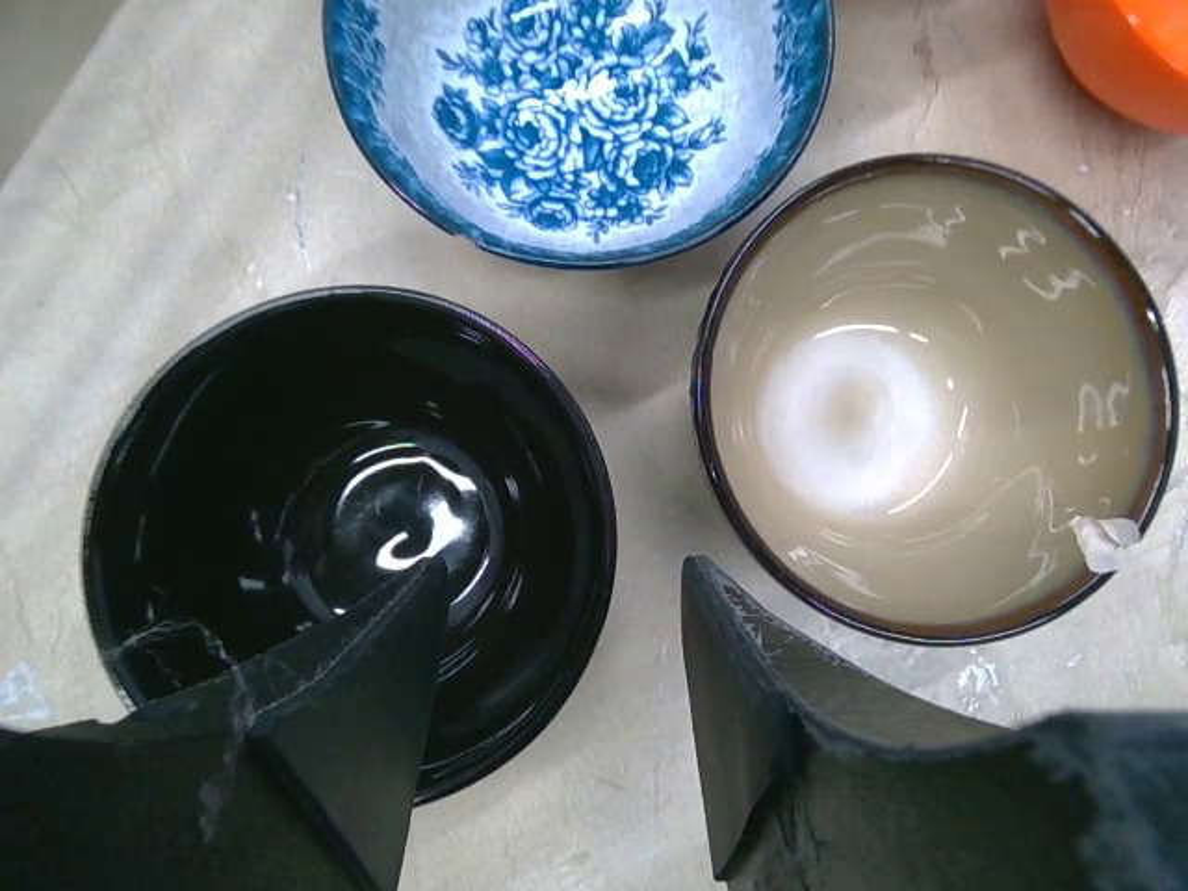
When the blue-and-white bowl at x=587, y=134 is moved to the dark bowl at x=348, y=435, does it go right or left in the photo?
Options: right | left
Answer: left
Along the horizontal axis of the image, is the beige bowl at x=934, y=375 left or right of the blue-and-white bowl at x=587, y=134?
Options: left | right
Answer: right
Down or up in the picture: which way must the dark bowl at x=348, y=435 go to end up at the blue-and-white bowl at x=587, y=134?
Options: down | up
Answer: up
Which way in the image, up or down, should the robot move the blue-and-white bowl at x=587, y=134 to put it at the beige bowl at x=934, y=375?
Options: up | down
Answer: down
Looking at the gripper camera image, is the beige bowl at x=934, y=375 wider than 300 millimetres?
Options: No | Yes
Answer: No
